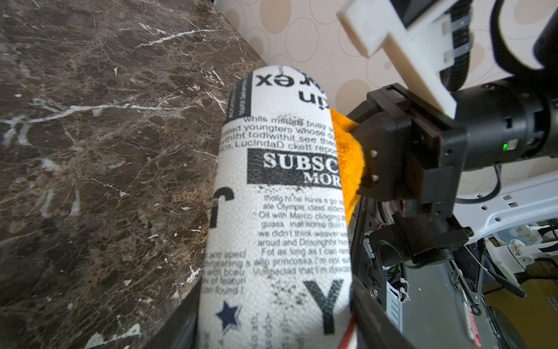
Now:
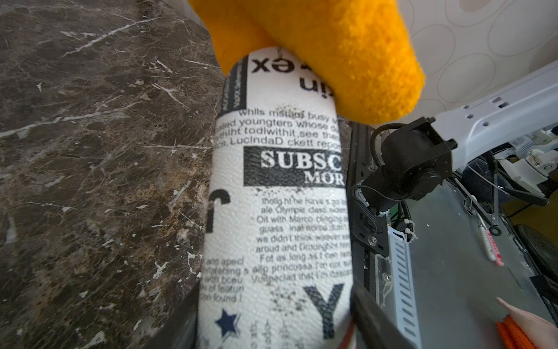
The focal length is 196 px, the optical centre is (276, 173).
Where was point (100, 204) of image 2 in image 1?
[151, 196]
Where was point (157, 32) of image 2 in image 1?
[216, 44]
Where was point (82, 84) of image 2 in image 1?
[150, 77]
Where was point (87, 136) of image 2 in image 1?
[148, 128]
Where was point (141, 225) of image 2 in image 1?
[183, 227]
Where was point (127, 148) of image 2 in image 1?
[179, 147]
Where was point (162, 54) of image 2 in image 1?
[217, 65]
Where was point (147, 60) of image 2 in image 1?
[205, 67]
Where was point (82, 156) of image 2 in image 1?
[142, 145]
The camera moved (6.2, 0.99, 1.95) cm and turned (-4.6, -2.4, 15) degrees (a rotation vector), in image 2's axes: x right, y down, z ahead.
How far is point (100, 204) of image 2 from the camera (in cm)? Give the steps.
Same point in image 1: (151, 196)
Lens distortion: small
With the camera's turn undone = (151, 196) rotated by (4.6, 2.4, -15) degrees = (171, 209)
Disparity in x = 171 - 100 = 71 px
Pixels from centre = 171 - 276 = -105 px
Depth = (focal length * move right - pixels from centre * move ahead) / disparity = (196 * 6.2 - (-105) * 1.95) / 71 = (1215.2 - (-204.75)) / 71 = 1419.95 / 71 = 20.0 cm
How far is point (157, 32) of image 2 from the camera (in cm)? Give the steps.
Same point in image 1: (216, 44)
Lens distortion: small, but non-square pixels can throw off triangulation
Estimated depth: about 42.4 cm
